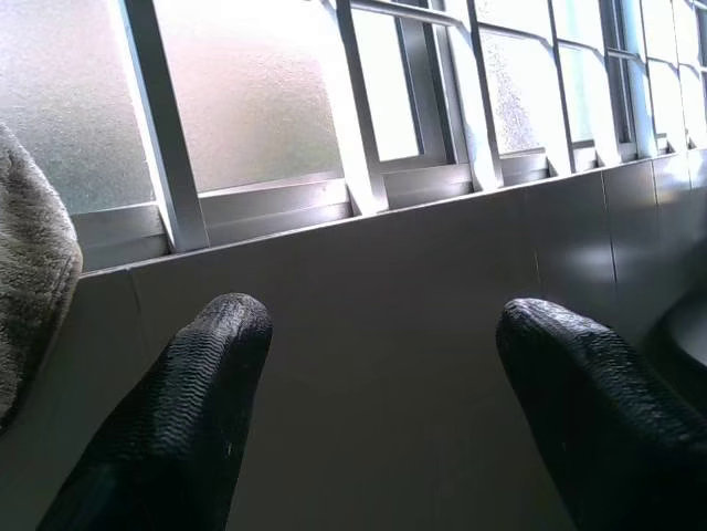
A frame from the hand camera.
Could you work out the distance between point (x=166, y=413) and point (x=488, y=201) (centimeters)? 39.7 cm or so.
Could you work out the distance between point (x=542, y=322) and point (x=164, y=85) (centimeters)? 29.3 cm or so.
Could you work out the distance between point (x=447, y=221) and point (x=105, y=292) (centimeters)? 26.3 cm or so.
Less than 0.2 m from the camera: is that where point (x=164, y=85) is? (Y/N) N.
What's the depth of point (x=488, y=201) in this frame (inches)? Depth: 16.5 in.
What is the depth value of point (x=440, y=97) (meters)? I'd say 0.521 m.
